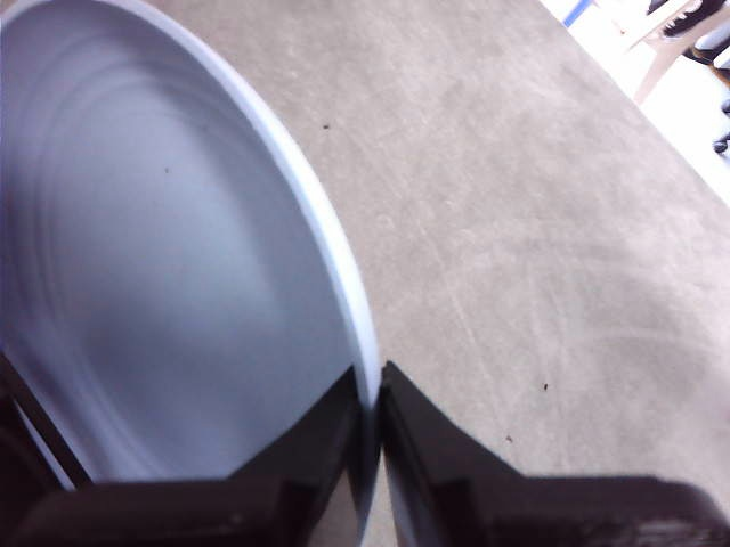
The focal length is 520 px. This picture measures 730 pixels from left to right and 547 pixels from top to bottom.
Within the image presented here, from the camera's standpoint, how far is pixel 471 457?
8.4 cm

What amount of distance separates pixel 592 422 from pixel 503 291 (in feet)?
0.359

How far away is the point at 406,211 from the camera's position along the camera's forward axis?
1.243 ft

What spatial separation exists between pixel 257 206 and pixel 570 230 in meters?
0.357

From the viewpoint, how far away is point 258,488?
2.22 inches

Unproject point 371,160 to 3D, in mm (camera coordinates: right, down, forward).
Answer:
(-2, -85, 386)

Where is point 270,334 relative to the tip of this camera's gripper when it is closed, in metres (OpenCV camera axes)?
(-0.031, -0.012, 0.030)

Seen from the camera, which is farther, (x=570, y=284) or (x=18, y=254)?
(x=570, y=284)

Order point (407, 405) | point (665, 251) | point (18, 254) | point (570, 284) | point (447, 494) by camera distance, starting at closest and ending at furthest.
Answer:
point (447, 494) < point (407, 405) < point (18, 254) < point (570, 284) < point (665, 251)

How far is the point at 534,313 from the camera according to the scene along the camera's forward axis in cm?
38.5

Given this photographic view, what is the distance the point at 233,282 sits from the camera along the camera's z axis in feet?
0.516

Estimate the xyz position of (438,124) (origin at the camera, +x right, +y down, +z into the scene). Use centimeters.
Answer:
(5.4, -12.5, 43.2)

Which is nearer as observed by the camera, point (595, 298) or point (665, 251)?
point (595, 298)

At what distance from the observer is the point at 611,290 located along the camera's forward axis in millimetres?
429

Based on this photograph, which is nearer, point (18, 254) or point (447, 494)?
point (447, 494)

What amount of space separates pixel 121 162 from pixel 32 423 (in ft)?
0.360

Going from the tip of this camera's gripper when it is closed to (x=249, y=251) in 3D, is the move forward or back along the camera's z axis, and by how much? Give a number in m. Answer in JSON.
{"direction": "forward", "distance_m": 0.028}

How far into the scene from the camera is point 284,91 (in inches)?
14.97

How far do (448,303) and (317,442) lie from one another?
27.7 centimetres

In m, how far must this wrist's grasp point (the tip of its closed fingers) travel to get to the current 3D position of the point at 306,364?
0.031

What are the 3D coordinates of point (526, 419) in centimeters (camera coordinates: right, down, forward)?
(10.1, 9.7, 34.4)

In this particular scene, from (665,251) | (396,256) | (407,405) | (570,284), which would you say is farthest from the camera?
(665,251)

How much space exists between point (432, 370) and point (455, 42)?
325 millimetres

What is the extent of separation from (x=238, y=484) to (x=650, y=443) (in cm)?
39.8

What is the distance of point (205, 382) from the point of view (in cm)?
17.2

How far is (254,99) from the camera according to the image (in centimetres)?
12.1

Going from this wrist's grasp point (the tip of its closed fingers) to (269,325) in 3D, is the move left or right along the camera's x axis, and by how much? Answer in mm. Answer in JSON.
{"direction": "left", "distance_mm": 32}
